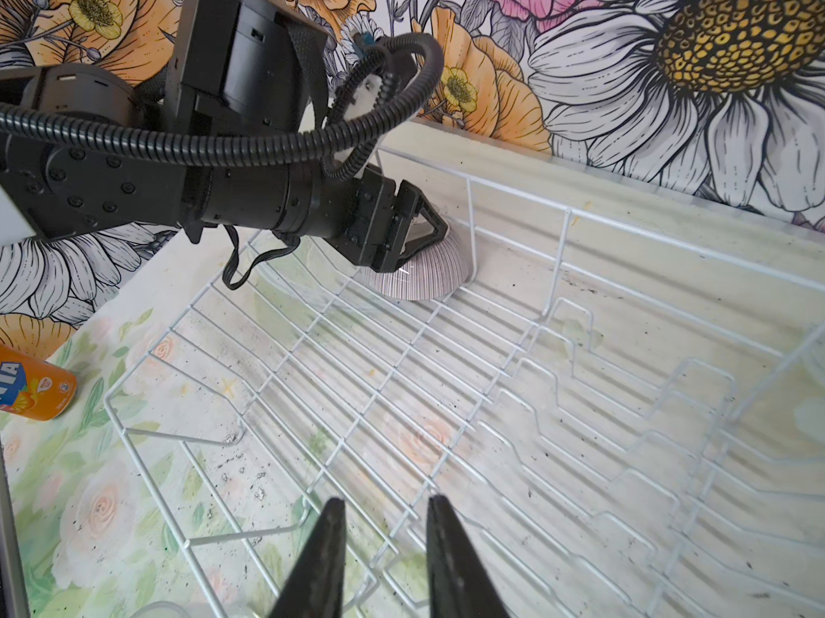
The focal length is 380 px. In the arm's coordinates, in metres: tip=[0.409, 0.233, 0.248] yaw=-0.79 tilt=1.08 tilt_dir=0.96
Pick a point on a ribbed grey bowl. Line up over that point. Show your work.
Ribbed grey bowl: pixel (434, 274)
Going straight down, the gripper lands at: (482, 550)
Error right in the picture: about -0.008 m
Error up in the picture: about 0.202 m
Picture right, in the arm's axes = (cos(yaw), sin(yaw)) = (cos(-0.79), sin(-0.79)) = (0.704, -0.710)
Picture up, in the arm's axes = (-sin(yaw), cos(yaw)) = (0.710, 0.704)
Move = error right * picture right + error up * picture up = -0.008 * (0.704, -0.710) + 0.202 * (0.710, 0.704) = (0.138, 0.148) m
Goal = tip + move = (0.409, 0.233) + (0.138, 0.148) = (0.547, 0.381) m
Distance to move = sqrt(0.138^2 + 0.148^2) = 0.202 m
Lined up before the move (within 0.02 m)? 0.202 >= 0.02, so no
